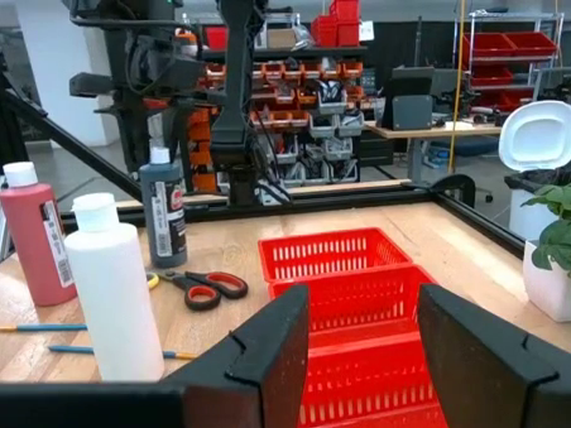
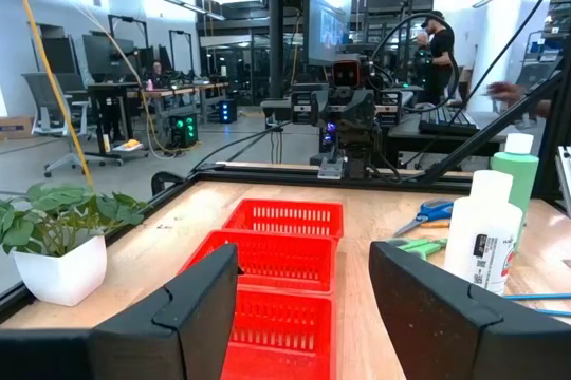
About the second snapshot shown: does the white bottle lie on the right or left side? right
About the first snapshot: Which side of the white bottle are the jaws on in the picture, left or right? right
